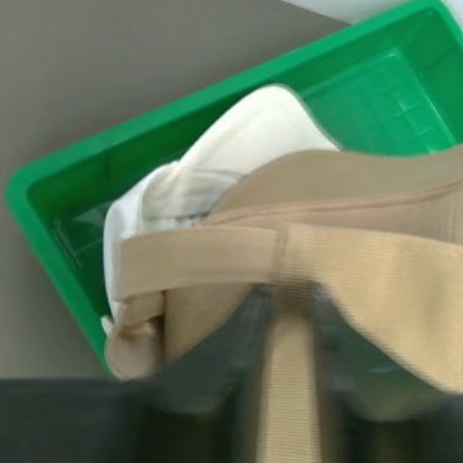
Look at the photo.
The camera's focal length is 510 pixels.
Question: lateral delta fingertips to the green tray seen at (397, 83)
Answer: right by 10.0 cm

Question: From this vantage point, how far off is the green tray?
Answer: 46.5 cm

